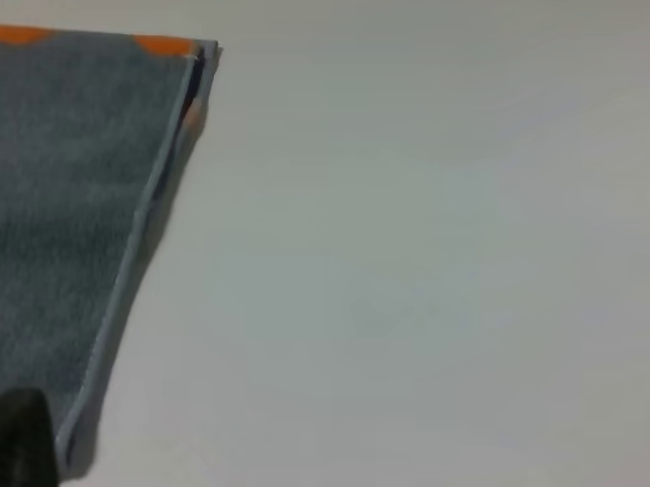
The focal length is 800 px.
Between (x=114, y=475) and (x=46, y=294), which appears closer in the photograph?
(x=114, y=475)

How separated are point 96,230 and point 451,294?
20.5cm

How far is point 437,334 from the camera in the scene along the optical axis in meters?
0.434

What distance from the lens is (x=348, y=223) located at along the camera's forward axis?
48.1 cm

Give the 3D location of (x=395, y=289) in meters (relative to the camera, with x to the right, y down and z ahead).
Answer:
(0.040, 0.026, 0.452)

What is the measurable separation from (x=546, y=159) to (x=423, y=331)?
0.161 m

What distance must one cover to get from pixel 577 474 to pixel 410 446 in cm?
8.0

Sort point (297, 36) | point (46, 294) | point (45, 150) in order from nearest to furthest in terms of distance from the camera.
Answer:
point (46, 294) → point (45, 150) → point (297, 36)

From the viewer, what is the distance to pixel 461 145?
525mm

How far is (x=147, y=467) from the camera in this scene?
38.4 centimetres

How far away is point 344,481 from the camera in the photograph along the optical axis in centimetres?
38.1

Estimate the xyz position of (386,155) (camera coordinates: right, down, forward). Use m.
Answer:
(0.040, -0.057, 0.518)

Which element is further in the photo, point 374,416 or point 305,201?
point 305,201

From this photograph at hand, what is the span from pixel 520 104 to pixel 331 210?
0.540 ft

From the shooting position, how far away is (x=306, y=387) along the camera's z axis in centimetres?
41.2

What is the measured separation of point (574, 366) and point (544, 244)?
8.3 centimetres

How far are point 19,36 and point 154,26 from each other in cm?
9.5

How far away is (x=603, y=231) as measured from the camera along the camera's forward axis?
0.481 meters

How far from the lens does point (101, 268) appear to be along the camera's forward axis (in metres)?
0.450

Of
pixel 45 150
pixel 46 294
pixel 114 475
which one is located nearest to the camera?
pixel 114 475

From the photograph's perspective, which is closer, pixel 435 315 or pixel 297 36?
pixel 435 315

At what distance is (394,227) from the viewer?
1.575 ft

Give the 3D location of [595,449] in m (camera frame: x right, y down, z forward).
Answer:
(0.132, 0.101, 0.394)
